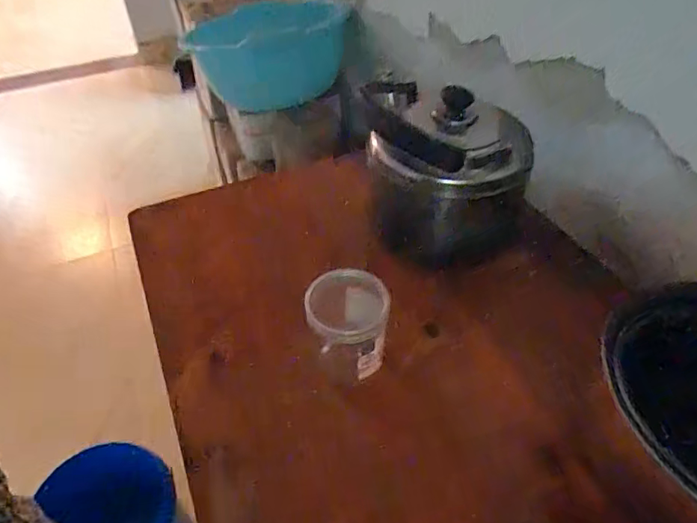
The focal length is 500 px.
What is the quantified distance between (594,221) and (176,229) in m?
0.617

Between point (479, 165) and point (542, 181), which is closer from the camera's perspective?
point (479, 165)

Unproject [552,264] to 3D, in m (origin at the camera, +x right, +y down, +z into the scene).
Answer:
(0.251, 0.003, 0.611)

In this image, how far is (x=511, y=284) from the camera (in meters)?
0.622

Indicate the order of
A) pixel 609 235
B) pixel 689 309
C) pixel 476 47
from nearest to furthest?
pixel 689 309 < pixel 609 235 < pixel 476 47

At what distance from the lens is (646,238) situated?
56.2 centimetres

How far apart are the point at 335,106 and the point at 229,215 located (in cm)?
54.3

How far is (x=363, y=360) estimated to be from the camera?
0.515 m

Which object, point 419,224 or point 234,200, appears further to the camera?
point 234,200

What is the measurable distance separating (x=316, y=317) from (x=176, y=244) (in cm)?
40.0

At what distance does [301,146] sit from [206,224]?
0.702 metres

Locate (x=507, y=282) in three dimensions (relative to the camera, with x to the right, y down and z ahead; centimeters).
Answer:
(20.0, 2.7, 62.4)

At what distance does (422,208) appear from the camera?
23.95 inches

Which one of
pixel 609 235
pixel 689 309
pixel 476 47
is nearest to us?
pixel 689 309

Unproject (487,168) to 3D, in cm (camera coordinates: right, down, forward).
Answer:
(15.8, -10.6, 56.4)

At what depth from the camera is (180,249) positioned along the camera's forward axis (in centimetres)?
82.8

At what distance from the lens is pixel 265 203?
2.606ft

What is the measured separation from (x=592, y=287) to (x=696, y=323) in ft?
0.378

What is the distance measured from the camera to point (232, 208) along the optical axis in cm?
79.2

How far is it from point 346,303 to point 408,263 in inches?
6.47

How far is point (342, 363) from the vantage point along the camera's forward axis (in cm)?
52.3

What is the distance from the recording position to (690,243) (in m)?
0.528

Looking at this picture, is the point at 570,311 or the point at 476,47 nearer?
the point at 570,311
